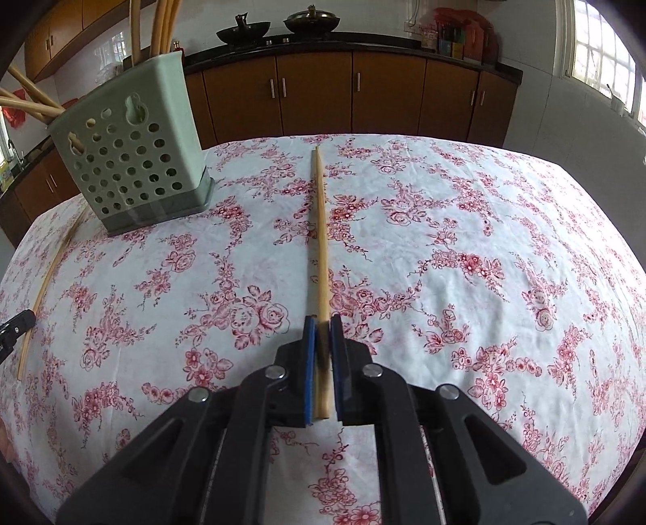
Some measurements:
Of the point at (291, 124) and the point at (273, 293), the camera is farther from the point at (291, 124).
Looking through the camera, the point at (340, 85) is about 1.01 m away.
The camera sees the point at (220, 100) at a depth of 0.98 m.
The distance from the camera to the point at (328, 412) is 0.10 m.
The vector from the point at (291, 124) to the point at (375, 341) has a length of 1.31 m.
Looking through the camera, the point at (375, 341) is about 0.12 m away.
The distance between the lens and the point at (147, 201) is 0.18 m.
